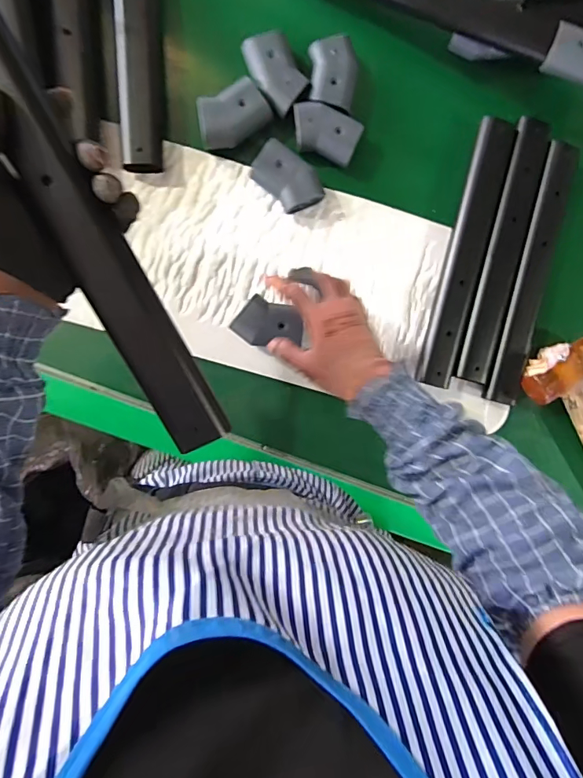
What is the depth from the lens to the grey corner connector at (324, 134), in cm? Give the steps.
Edge pixels: (293, 107), (360, 139)
Actual span across the line of sight ≈ 8.6 cm
Span in the image = √((360 - 293)² + (139 - 107)²) = 74 px
Focal length ≈ 440 px
Depth = focal length · actual span / span in the image = 440 · 8.6 / 74 = 51.1 cm
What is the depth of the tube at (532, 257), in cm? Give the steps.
Edge pixels: (567, 144), (499, 402)
Actual span across the line of sight ≈ 34.0 cm
Span in the image = √((567 - 499)² + (402 - 144)²) = 267 px
Depth = focal length · actual span / span in the image = 440 · 34.0 / 267 = 56.0 cm
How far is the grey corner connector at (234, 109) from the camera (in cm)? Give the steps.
Edge pixels: (201, 138), (270, 106)
Actual span across the line of sight ≈ 8.7 cm
Span in the image = √((270 - 201)² + (138 - 106)²) = 76 px
Depth = focal length · actual span / span in the image = 440 · 8.7 / 76 = 50.4 cm
